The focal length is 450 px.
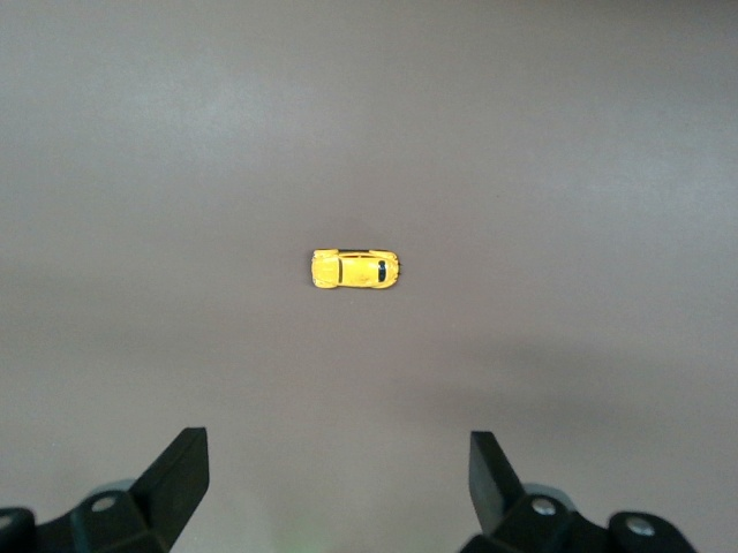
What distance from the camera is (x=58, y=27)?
20.87 inches

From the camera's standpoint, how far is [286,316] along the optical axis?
22.78 inches

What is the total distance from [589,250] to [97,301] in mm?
635

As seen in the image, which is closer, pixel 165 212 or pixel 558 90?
pixel 558 90

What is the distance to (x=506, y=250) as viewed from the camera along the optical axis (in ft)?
1.810

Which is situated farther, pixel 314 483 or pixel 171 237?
pixel 314 483

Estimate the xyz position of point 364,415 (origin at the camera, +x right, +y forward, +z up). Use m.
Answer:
(-0.009, 0.597, -0.183)

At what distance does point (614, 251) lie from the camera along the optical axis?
0.545 meters

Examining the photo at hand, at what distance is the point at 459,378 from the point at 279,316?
24.8 centimetres

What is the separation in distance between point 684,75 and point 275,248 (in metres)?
0.522

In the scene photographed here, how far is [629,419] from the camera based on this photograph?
1.893 ft

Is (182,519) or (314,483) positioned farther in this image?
(314,483)

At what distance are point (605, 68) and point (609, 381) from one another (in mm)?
382

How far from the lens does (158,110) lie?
54.1 centimetres

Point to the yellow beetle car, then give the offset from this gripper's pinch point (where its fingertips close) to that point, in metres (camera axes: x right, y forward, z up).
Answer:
(355,269), offset (-0.008, 0.364, 0.071)

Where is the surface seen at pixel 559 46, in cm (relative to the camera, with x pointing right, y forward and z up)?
(21.6, 50.9, 26.7)

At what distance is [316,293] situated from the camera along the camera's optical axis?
572mm

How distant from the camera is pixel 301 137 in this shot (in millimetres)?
540
